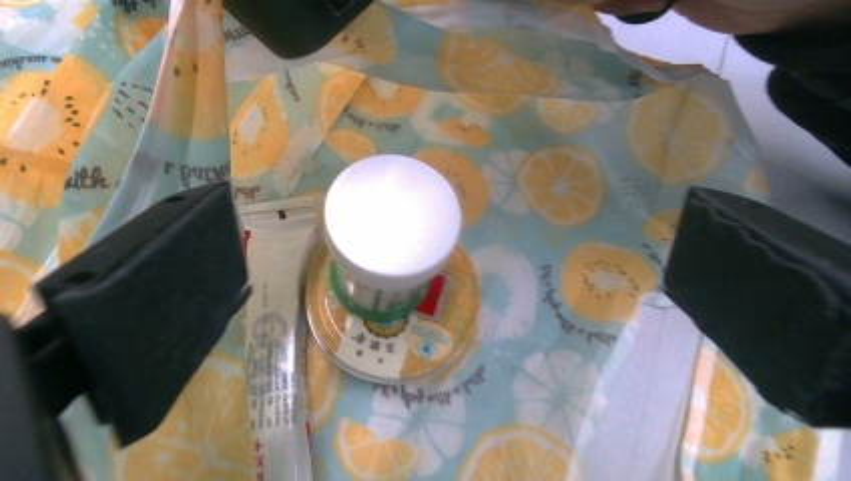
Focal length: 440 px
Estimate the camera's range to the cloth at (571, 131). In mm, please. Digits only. 244
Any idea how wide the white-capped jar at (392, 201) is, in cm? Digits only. 3.7
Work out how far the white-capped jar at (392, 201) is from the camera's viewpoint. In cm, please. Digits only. 12.8
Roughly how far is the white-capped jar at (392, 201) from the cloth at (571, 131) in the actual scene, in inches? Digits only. 6.1
